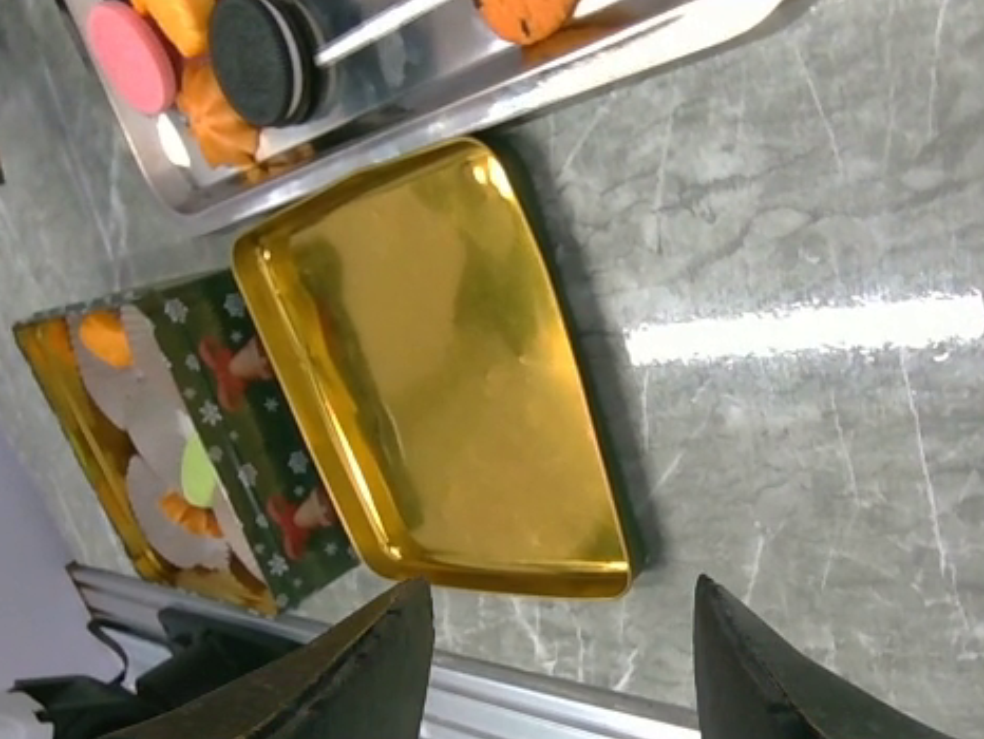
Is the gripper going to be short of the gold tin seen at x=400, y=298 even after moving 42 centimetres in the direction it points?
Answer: No.
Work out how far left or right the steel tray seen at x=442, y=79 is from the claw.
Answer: Left 4.5 centimetres.
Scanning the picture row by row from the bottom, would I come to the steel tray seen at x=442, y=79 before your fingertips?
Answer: No.
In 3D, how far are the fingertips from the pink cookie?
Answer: About 34.3 centimetres.
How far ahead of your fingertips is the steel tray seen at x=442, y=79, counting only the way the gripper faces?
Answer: About 20.0 centimetres.
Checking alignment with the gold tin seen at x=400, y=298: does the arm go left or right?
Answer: Left.
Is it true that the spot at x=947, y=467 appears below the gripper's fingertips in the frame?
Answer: No.
